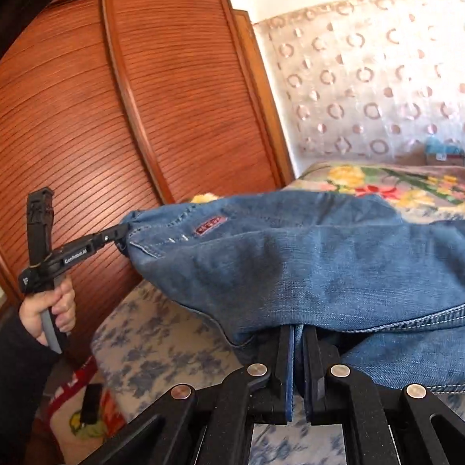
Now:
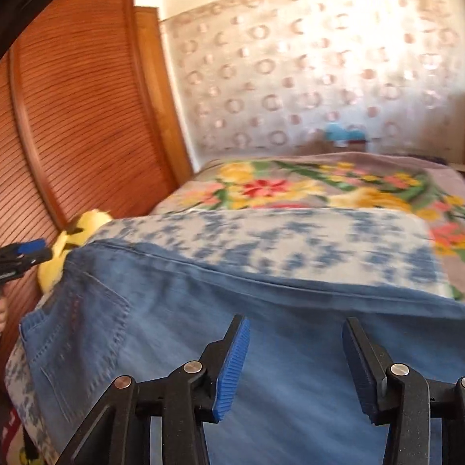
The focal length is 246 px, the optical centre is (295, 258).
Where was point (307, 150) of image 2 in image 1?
[407, 161]
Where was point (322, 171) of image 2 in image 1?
[429, 183]
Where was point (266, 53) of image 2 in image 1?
[365, 62]
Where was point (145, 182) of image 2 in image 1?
[254, 176]
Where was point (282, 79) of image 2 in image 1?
[381, 89]
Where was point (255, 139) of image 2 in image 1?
[356, 146]
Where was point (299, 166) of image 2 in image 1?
[408, 175]
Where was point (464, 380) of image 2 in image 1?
on the gripper
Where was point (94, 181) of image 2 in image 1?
[204, 168]
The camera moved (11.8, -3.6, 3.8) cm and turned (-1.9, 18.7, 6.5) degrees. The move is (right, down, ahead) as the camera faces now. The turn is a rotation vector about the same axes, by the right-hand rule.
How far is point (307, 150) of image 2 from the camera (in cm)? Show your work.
Match in image 1: (407, 161)
Lens distortion: too large to triangulate
Depth by eye ≈ 190.1 cm
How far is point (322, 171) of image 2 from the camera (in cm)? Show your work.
Match in image 1: (429, 183)
Lens distortion: too large to triangulate
Depth by eye ≈ 111.3 cm
